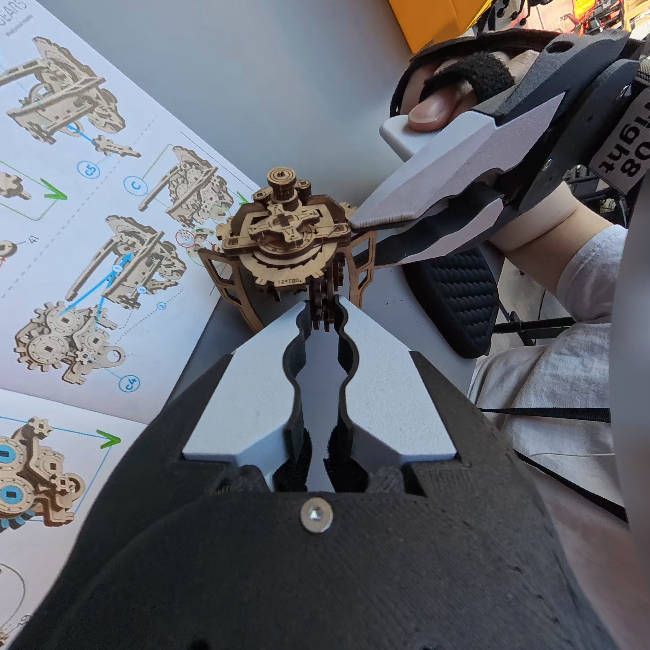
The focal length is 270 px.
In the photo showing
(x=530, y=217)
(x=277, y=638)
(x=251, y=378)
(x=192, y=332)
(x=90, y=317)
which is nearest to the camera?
(x=277, y=638)

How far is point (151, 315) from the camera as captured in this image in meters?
0.137

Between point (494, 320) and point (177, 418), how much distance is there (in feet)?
1.218

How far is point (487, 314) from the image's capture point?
33.6 cm

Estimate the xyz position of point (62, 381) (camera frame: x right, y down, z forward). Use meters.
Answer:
(-0.111, 0.024, 0.115)

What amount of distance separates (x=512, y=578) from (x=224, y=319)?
0.499 feet

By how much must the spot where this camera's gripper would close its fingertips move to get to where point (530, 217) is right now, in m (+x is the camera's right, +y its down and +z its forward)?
(0.255, -0.119, 0.185)

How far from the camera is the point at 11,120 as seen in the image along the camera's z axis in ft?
0.370

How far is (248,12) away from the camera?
18.5 cm

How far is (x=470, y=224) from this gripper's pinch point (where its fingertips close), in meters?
0.090

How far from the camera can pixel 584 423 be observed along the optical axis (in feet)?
0.883

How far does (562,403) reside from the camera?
0.291m

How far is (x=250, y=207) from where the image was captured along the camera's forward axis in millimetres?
120

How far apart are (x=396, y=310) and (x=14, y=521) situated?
25.6 cm

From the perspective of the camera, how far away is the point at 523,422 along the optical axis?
11.95 inches

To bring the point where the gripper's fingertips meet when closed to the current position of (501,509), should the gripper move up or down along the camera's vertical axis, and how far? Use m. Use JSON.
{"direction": "down", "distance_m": 0.051}

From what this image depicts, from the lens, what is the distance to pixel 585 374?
29.2cm

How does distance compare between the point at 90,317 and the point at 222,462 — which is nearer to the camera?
the point at 222,462

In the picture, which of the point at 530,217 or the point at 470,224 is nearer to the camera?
the point at 470,224

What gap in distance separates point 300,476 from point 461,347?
0.225 m

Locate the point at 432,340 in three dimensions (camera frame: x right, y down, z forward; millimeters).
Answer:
(115, 16, 290)

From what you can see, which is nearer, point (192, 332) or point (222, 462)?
point (222, 462)

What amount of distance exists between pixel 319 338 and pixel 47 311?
14.3cm

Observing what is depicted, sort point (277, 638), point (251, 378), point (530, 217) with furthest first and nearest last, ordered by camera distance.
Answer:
point (530, 217), point (251, 378), point (277, 638)

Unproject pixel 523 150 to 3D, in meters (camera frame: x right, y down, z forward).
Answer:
(0.091, -0.080, 0.125)

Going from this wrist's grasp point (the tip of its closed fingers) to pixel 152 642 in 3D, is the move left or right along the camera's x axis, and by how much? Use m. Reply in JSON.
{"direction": "left", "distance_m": 0.023}

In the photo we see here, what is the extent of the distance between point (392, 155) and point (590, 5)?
5.927 m
